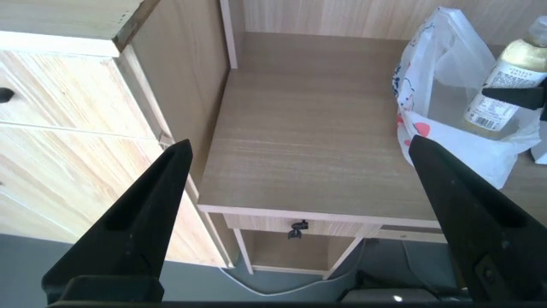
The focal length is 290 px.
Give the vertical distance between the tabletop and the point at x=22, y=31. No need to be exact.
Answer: 252 millimeters
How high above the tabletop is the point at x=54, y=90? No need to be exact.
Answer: 179 millimeters
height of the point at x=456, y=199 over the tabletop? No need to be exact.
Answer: 317 millimeters
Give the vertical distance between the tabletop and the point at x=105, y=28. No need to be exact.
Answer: 253 millimeters
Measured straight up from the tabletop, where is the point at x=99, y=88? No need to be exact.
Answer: 191 millimeters
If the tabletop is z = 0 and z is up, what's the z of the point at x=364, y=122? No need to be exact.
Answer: 0 millimeters
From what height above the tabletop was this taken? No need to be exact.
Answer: 404 millimeters
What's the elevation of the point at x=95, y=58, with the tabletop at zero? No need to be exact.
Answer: 231 millimeters
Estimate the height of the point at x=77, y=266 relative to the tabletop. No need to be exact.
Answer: 329 millimeters
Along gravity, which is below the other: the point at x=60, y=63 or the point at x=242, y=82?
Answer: The point at x=242, y=82
